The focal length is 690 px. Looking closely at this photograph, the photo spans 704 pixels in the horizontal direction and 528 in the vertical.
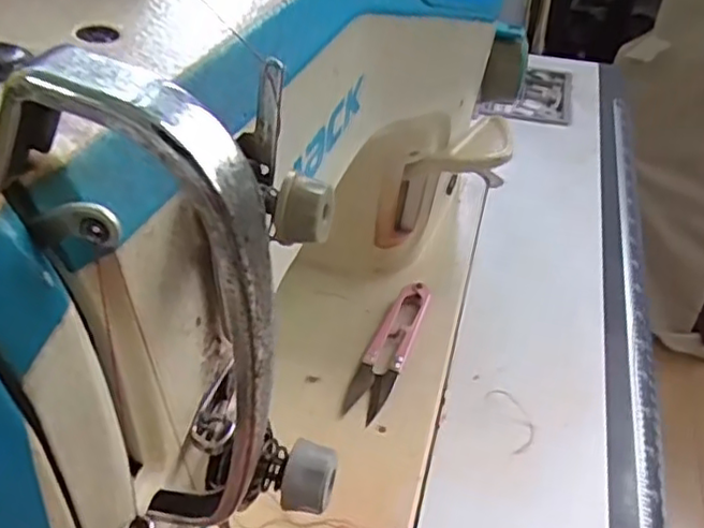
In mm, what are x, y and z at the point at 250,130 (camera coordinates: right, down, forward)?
(-22, -29, 148)

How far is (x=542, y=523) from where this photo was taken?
30.3cm

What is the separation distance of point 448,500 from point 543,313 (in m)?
0.144

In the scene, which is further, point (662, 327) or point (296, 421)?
point (662, 327)

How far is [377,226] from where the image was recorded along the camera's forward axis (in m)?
0.403

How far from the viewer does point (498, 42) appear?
0.410 meters

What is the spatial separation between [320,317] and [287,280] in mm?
35

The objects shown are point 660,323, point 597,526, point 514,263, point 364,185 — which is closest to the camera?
point 597,526

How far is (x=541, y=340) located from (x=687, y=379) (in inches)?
39.36

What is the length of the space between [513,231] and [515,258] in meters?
0.029

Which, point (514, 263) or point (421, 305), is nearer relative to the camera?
point (421, 305)

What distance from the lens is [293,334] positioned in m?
0.387

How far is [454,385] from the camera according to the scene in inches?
14.38

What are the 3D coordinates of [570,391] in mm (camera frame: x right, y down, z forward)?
(114, 66, 362)

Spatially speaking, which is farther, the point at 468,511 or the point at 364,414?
the point at 364,414

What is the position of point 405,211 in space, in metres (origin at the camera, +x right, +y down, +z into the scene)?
(0.031, -0.031, 0.409)

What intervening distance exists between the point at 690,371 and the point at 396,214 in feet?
3.479

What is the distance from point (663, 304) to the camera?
128.6 centimetres

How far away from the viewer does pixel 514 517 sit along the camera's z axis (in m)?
0.306

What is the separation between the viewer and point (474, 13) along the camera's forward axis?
1.027ft

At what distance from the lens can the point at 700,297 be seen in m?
1.273

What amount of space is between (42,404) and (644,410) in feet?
1.074

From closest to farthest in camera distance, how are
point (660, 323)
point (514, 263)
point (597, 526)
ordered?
point (597, 526) → point (514, 263) → point (660, 323)
